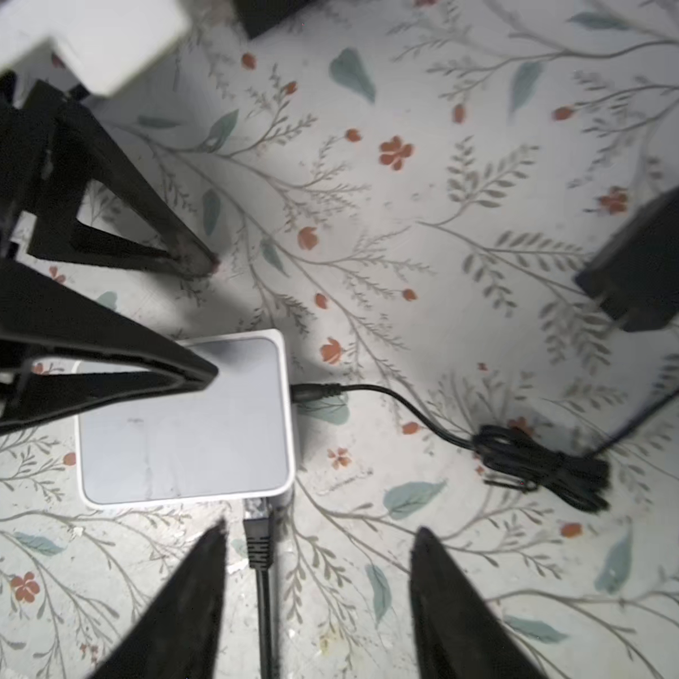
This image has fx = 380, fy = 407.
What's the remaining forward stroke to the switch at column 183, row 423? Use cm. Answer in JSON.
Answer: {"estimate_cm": 7.8}
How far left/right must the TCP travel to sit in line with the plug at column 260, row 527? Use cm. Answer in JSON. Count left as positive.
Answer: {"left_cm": 2.6}
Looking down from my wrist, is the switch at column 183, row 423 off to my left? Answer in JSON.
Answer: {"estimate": true}
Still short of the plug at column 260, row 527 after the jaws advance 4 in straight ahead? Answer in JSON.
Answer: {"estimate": false}
